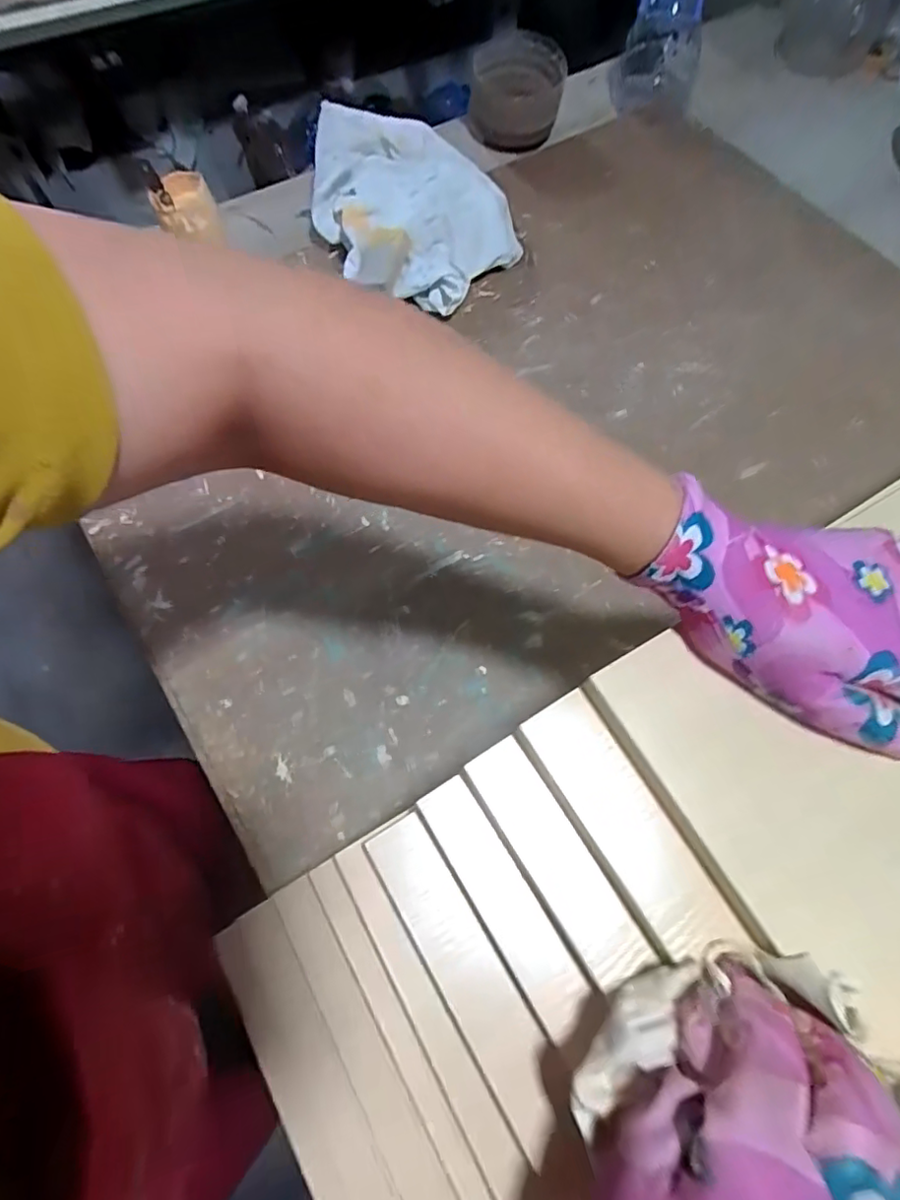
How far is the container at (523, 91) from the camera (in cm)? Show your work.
Edge pixels: (517, 30), (517, 152)
True span ≈ 13.7 cm
Span in the image = 152 − 30 = 122 px
Focal length ≈ 570 px
Depth = focal length × true span / span in the image = 570 × 13.7 / 122 = 64.0 cm
